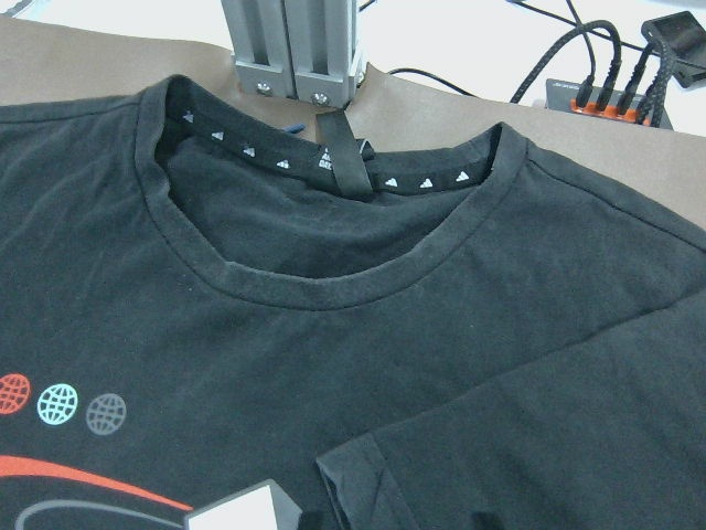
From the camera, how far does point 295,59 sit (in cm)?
26.3

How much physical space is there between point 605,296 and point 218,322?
0.186 m

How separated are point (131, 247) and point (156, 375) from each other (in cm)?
6.6

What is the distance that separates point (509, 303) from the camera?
0.807 ft

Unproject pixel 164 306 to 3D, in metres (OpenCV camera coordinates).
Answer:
(-0.091, 0.021, 0.244)

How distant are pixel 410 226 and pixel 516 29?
1.003 feet

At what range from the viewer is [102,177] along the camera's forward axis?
270mm

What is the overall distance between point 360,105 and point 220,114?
78mm

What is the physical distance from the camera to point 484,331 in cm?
24.1

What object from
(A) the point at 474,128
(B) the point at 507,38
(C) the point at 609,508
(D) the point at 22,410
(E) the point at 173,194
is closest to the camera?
(C) the point at 609,508

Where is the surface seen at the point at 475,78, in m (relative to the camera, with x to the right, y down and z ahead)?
(0.105, -0.159, 0.439)

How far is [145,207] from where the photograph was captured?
26.1cm

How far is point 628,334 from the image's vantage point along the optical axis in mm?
238

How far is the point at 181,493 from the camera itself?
214 mm

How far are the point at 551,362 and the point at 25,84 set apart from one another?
0.329m

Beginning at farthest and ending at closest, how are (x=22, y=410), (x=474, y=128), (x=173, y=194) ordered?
(x=474, y=128), (x=173, y=194), (x=22, y=410)

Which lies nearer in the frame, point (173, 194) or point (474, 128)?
point (173, 194)

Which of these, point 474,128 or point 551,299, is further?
point 474,128

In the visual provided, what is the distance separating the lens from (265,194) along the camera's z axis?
10.50 inches

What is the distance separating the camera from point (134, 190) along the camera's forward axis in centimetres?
26.5

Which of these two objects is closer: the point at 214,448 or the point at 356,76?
the point at 214,448

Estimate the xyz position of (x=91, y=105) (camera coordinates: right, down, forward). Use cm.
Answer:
(-14.9, -8.9, 28.8)

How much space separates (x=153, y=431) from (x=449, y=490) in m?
0.129
